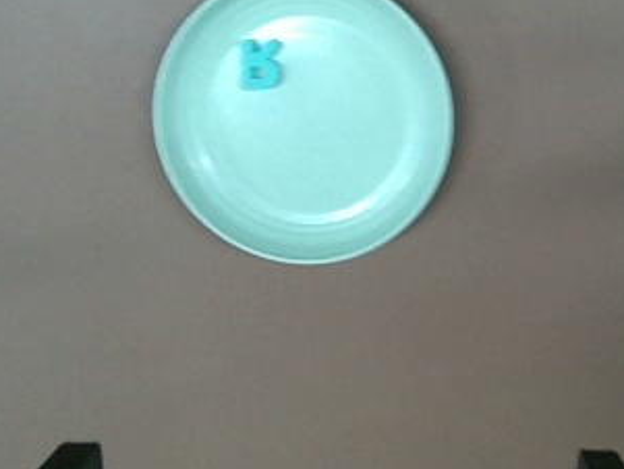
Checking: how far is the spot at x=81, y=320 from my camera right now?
63.5 cm
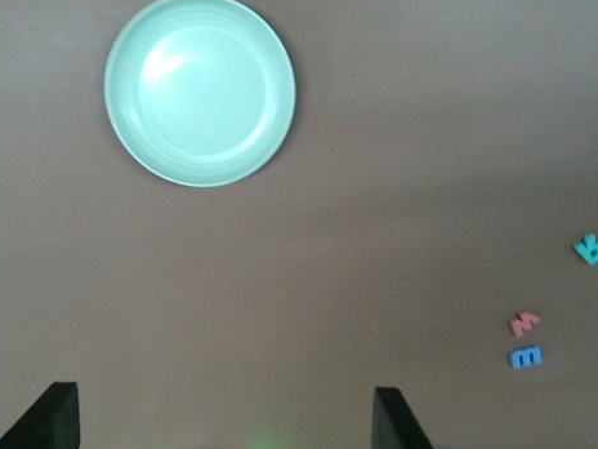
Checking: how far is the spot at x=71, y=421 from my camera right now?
14.2 cm
